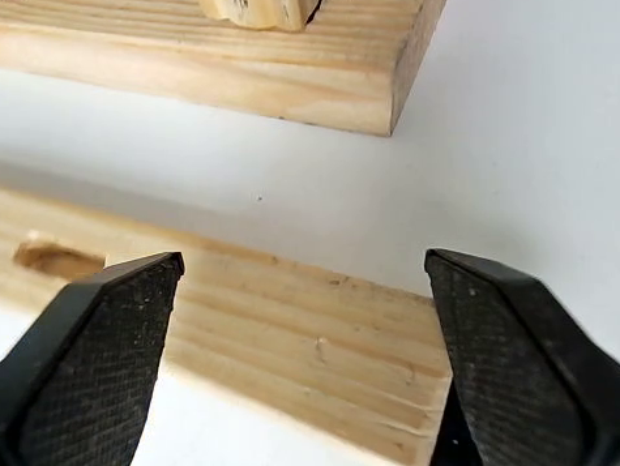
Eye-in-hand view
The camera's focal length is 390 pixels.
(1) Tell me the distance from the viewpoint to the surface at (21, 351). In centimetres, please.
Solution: about 5.7 cm
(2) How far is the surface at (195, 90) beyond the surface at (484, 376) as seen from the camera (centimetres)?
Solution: about 8.4 cm
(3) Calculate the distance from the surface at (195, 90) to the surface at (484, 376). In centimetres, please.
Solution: about 14.2 cm
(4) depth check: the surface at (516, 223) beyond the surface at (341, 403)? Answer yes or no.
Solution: yes
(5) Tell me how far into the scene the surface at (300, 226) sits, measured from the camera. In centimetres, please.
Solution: about 12.9 cm
